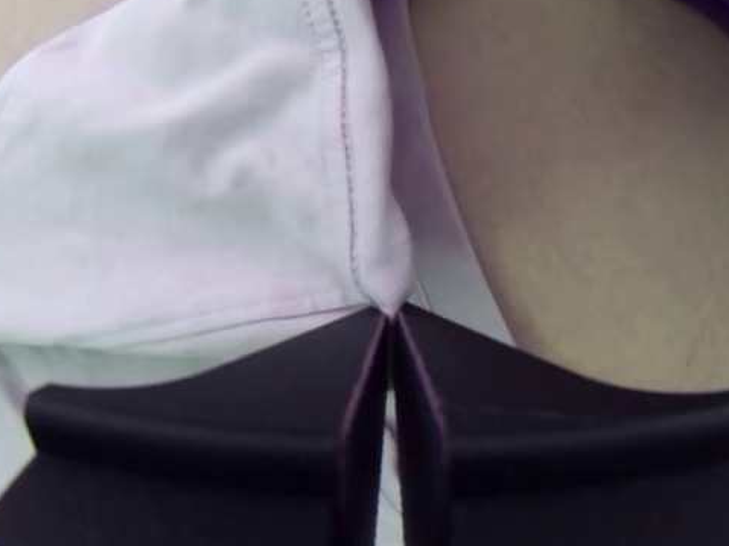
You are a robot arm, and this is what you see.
- real distance the surface at [346, 38] to the folded t-shirt located at [168, 136] (metres): 0.050
- depth reading for the surface at [148, 28] (metres): 0.119
- the surface at [687, 204] distance to camera (metres): 0.141
- larger camera distance the surface at [568, 90] or the folded t-shirt located at [168, 136]: surface at [568, 90]
- distance the surface at [149, 40] to the surface at [687, 204] (metres): 0.165
- depth of the surface at [186, 507] (metres): 0.040
